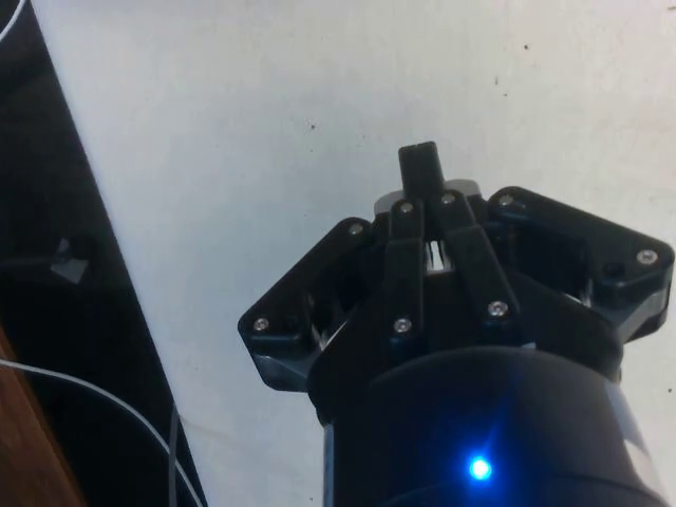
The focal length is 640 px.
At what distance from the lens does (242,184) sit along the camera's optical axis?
1.480 feet

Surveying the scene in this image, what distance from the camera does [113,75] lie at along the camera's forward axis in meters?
0.421

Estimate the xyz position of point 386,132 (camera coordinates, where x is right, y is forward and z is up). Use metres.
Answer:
(0.029, 0.406, 0.084)

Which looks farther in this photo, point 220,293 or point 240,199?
point 220,293

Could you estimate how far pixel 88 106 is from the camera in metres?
0.438

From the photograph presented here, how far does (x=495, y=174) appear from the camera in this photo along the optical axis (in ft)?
1.342

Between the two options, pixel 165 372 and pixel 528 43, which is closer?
pixel 528 43

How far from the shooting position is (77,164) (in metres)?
1.492

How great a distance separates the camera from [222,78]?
407mm

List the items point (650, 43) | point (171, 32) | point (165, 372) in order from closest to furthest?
point (650, 43)
point (171, 32)
point (165, 372)

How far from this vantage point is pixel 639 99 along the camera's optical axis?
1.198 feet

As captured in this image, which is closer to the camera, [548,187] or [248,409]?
[548,187]

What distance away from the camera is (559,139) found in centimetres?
38.8

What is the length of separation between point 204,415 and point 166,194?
0.804ft

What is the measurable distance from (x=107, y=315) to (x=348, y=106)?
5.036 feet

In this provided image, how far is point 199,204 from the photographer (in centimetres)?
46.9

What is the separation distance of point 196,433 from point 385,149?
0.369 meters

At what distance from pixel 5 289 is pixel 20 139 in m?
0.456

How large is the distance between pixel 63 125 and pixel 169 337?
1.056 meters

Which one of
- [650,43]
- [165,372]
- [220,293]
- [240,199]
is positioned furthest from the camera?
[165,372]

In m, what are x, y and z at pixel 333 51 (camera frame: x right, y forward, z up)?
(-0.004, 0.382, 0.127)

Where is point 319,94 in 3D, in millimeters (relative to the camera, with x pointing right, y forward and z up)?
(-13, 400, 106)

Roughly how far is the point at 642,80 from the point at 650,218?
9.1 cm
